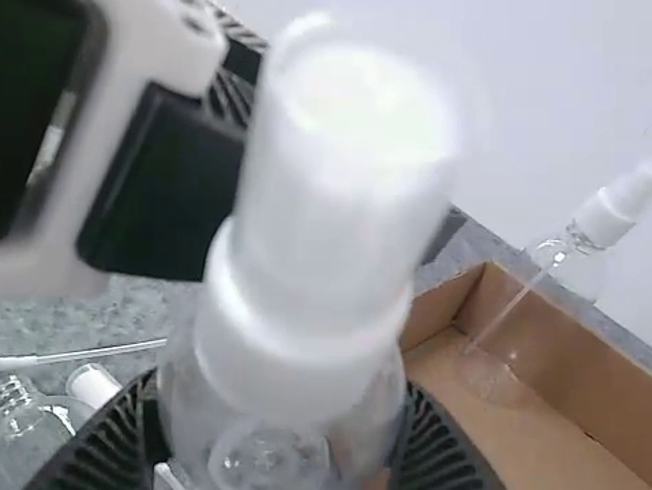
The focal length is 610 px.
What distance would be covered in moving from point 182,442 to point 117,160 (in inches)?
2.12

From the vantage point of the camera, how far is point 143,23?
6.5 cm

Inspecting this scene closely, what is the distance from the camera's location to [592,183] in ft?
1.532

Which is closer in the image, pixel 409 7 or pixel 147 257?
pixel 147 257

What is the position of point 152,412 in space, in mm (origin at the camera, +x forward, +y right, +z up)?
(106, -30, -29)

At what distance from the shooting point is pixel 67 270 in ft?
0.259

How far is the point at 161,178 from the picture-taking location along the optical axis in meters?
0.074

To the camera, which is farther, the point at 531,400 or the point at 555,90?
the point at 555,90

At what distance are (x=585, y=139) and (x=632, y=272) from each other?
10.2 centimetres

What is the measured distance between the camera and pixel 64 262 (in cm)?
7.8

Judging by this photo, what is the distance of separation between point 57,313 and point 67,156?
22.7 centimetres

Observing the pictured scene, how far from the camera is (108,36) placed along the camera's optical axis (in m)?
0.065

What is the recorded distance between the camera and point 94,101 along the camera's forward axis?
0.068 metres

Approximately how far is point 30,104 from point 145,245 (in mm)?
22

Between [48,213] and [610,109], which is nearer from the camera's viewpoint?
[48,213]

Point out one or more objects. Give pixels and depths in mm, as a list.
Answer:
- cardboard box [614,438]: 331 mm

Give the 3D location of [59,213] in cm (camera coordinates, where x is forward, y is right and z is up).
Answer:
(7.4, -3.3, 0.4)

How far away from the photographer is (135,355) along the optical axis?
0.270 meters
